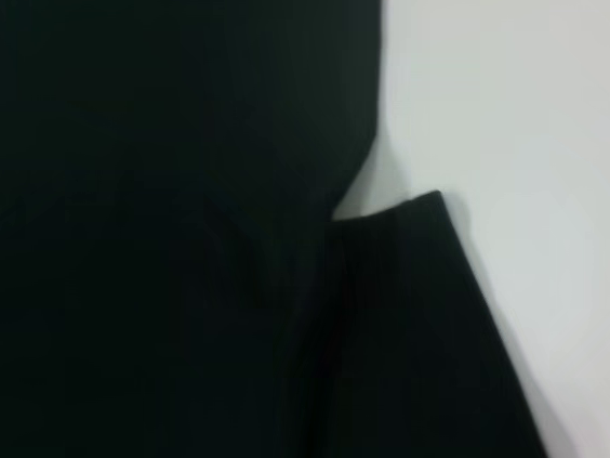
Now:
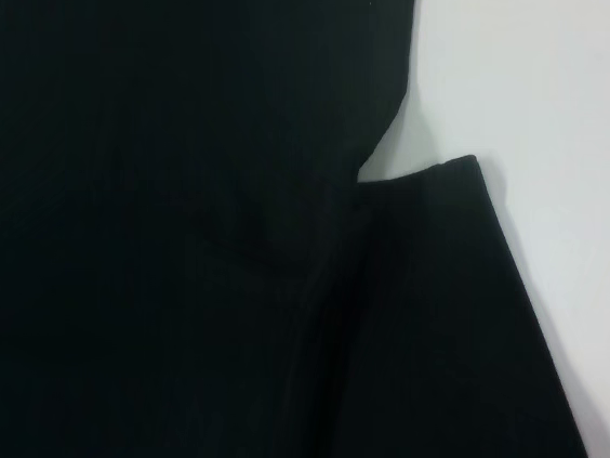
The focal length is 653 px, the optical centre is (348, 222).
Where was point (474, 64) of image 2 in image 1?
[437, 103]
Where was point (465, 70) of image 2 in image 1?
[430, 109]
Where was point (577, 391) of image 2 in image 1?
[539, 401]
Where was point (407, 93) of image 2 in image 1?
[378, 133]
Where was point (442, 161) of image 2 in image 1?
[412, 197]
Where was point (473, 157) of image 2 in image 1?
[438, 193]
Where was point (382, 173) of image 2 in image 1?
[358, 209]
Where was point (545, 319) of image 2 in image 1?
[509, 336]
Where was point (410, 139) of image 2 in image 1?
[383, 175]
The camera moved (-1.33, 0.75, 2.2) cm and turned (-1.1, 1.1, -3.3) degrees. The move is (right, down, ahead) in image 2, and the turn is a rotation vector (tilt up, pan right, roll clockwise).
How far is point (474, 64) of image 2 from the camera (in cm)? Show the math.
Same point in image 1: (437, 103)
Lens distortion: small
Without the rotation = (437, 103) rotated by (1.1, -1.1, 3.3) degrees = (432, 95)
Parallax in x = 432 - 474 = -42 px
Pixels from centre = 432 - 348 = 84 px
Depth = (focal length · move right - pixels from centre · move ahead) / parallax = (653 · (-1.33) - 84 · 2.2) / (-42) = (-868.49 - 184.8) / (-42) = -1053.29 / (-42) = 25.1 cm
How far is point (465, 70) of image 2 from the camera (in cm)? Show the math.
Same point in image 1: (430, 109)
Lens distortion: small
Without the rotation = (430, 109) rotated by (1.1, -1.1, 3.3) degrees = (424, 101)
Parallax in x = 424 - 465 = -41 px
Pixels from centre = 424 - 348 = 76 px
Depth = (focal length · move right - pixels from centre · move ahead) / parallax = (653 · (-1.33) - 76 · 2.2) / (-41) = (-868.49 - 167.2) / (-41) = -1035.69 / (-41) = 25.3 cm
